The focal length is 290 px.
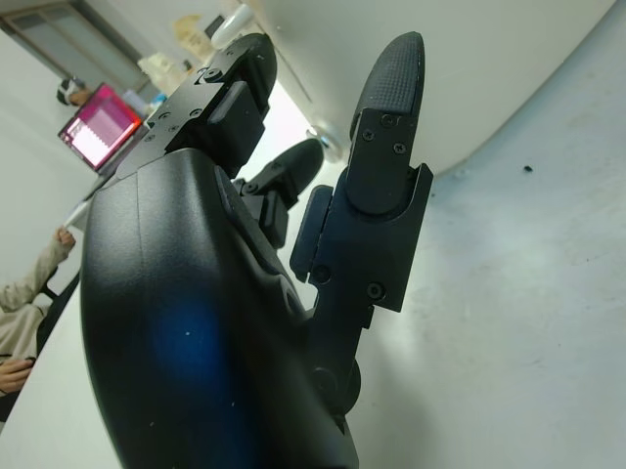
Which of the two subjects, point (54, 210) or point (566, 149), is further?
point (54, 210)

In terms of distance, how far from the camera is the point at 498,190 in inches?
5.27

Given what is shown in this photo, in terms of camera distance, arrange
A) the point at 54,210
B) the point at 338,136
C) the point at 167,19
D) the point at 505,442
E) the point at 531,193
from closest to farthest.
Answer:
1. the point at 505,442
2. the point at 531,193
3. the point at 338,136
4. the point at 54,210
5. the point at 167,19

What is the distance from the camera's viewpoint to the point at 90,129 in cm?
113.8

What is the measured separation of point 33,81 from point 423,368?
286.6cm

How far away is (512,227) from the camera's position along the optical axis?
121mm

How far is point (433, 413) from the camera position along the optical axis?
10.3 centimetres

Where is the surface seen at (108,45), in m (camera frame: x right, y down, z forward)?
(-1.824, -1.683, 2.655)

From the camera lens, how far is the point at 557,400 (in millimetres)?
85

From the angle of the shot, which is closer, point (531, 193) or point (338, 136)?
point (531, 193)

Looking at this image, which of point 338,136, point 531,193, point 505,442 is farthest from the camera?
point 338,136

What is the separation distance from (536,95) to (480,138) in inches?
1.60

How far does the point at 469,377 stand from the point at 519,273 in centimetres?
4.4

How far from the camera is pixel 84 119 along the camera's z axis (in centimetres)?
112.1

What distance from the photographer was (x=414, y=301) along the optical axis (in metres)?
0.130

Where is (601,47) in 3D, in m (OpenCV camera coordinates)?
(0.149, -0.090, 0.139)

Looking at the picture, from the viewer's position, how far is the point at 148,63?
126.9cm

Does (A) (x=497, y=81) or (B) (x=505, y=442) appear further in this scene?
(A) (x=497, y=81)

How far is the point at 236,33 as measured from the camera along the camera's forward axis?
0.131 m

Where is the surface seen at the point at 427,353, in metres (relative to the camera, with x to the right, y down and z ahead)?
(0.049, 0.050, 0.115)

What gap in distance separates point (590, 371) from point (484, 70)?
0.402 ft

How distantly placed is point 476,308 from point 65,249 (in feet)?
4.768
